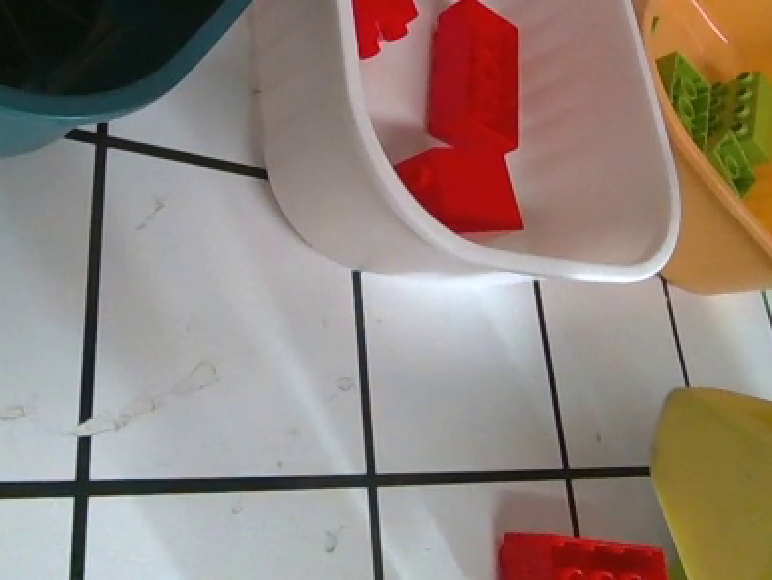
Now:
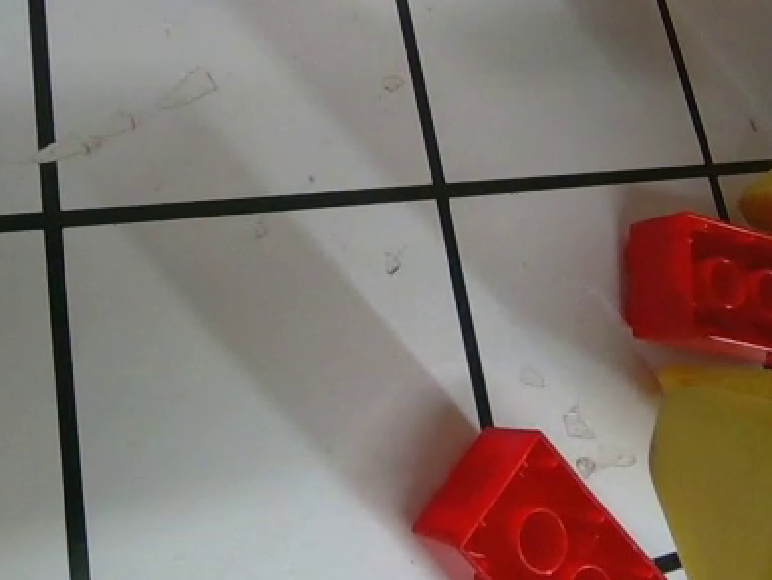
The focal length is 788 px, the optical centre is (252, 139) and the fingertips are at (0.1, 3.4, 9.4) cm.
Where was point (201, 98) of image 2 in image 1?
[205, 387]
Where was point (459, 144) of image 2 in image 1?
[389, 440]
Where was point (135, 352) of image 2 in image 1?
out of view
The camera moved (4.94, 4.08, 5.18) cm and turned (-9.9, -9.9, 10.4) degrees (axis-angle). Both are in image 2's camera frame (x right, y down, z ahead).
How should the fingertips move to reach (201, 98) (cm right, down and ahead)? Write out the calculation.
Match in image 1: (205, 387)
Lens distortion: small
Corrected for the turn = (205, 387) rotated by (9.9, 9.9, -10.4) degrees = (373, 238)
Disparity in x = 373 − 201 = 172 px
Pixels from centre = 373 − 252 = 121 px
Depth = (focal length × move right − pixels from centre × move ahead) / disparity = (788 × 4.94 − 121 × 5.18) / 172 = (3892.72 − 626.78) / 172 = 3265.94 / 172 = 19.0 cm
Right of the camera = (x − centre x) × depth / focal length = (201 − 252) × 19.0 / 788 = -1.2 cm
Down from the camera = (y − centre y) × depth / focal length = (98 − 139) × 19.0 / 788 = -1.0 cm
Offset = (right, down, depth) − fingertips = (-1.2, -1.0, 19.0) − (0.1, 3.4, 9.4) = (-1.3, -4.4, 9.6) cm
Would the fingertips close on that exact spot? no
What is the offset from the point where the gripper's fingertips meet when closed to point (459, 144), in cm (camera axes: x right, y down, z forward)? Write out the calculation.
Match in image 1: (389, 440)
Lens distortion: small
Corrected for the turn = (389, 440) rotated by (9.9, 9.9, -10.4) degrees = (566, 262)
Disparity in y = 262 − 144 = 118 px
Pixels from centre = 262 − 139 = 123 px
Depth = (focal length × move down − pixels from centre × move ahead) / disparity = (788 × 4.08 − 123 × 5.18) / 118 = (3215.04 − 637.14) / 118 = 2577.9 / 118 = 21.8 cm
Right of the camera = (x − centre x) × depth / focal length = (459 − 252) × 21.8 / 788 = 5.7 cm
Down from the camera = (y − centre y) × depth / focal length = (144 − 139) × 21.8 / 788 = 0.1 cm
Offset = (right, down, depth) − fingertips = (5.7, 0.1, 21.8) − (0.1, 3.4, 9.4) = (5.6, -3.3, 12.4) cm
Would the fingertips close on that exact spot? no
